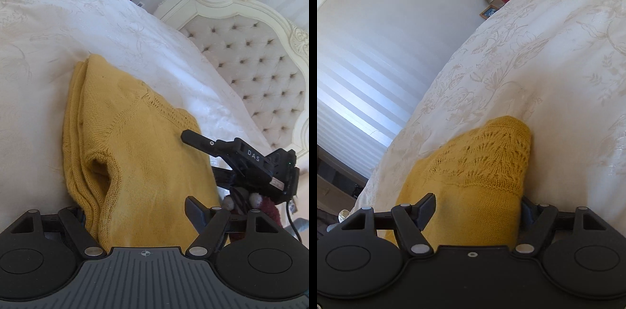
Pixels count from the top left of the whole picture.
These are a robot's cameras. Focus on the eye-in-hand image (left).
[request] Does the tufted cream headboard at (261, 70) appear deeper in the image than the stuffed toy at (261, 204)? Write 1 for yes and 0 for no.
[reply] 1
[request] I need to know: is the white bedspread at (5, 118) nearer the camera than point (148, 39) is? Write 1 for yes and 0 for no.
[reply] 1
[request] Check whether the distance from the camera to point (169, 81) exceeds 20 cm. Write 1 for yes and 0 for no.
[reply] 1
